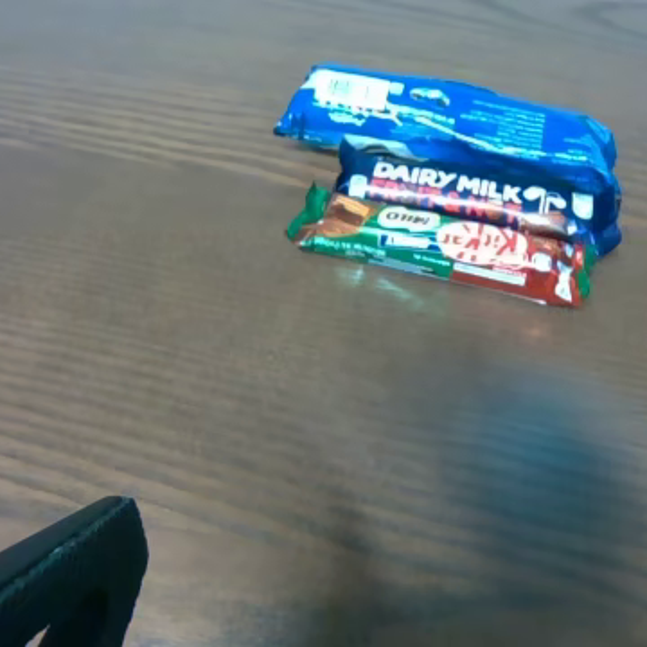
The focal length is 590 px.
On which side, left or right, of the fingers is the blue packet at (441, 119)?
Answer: right
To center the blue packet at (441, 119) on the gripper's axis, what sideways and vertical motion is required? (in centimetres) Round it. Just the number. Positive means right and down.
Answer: (2, -4)
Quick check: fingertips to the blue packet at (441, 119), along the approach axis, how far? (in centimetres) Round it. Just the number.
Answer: 23
